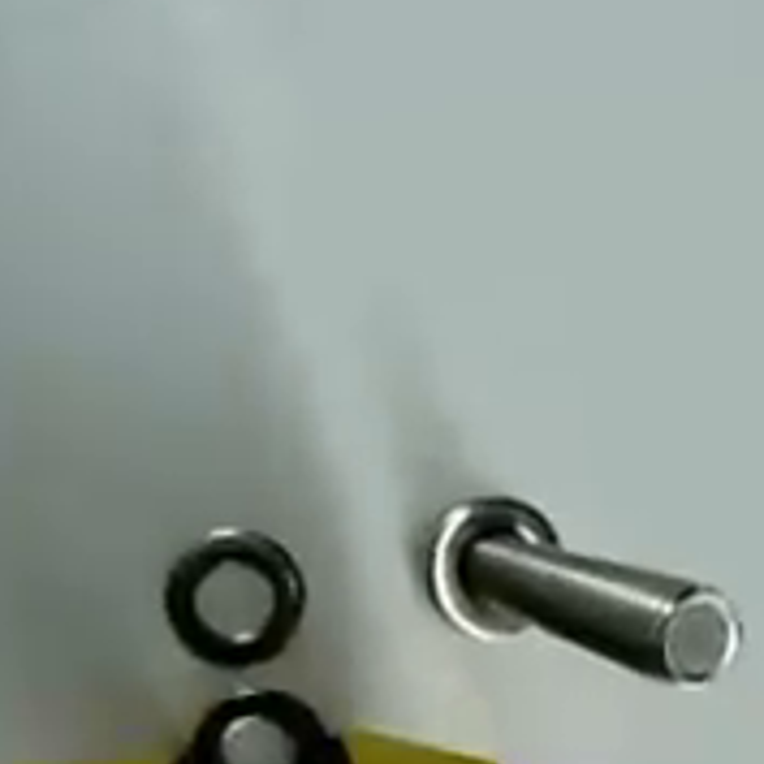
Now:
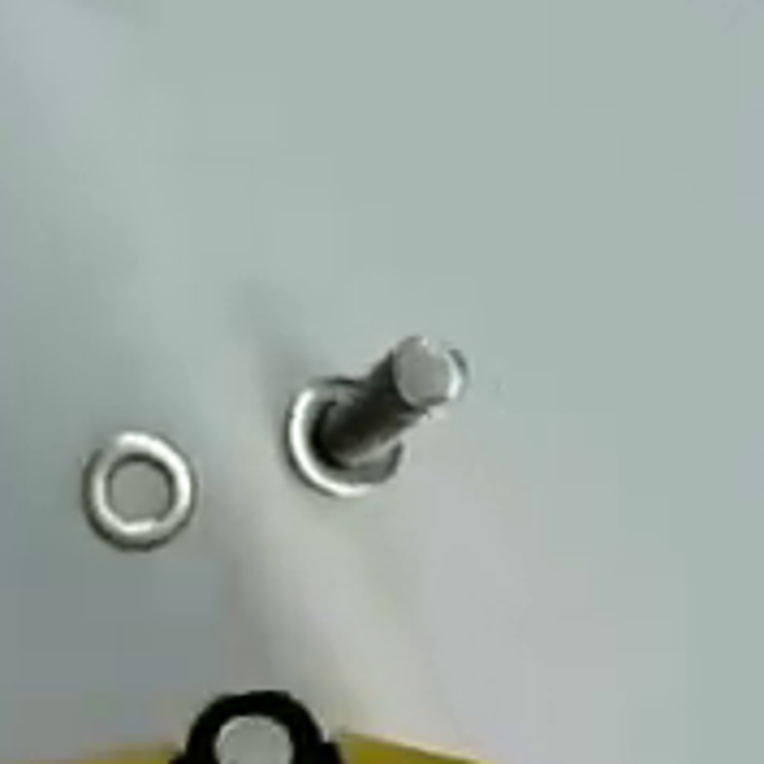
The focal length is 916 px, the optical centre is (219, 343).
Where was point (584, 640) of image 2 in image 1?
out of view
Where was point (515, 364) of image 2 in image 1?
[682, 483]
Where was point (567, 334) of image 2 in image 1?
[740, 452]
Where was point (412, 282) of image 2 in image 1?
[587, 372]
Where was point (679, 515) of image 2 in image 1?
out of view
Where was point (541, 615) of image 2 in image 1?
[653, 762]
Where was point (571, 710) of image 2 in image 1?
out of view
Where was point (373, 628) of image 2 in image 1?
out of view
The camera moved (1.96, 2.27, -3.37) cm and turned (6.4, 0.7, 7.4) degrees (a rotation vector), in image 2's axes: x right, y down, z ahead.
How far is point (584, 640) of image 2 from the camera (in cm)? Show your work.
In image 1: out of view, so can't triangulate
Depth by eye ≈ 14.9 cm
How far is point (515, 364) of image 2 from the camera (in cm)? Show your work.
In image 1: (682, 483)
Lens distortion: too large to triangulate
Depth by eye ≈ 16.0 cm
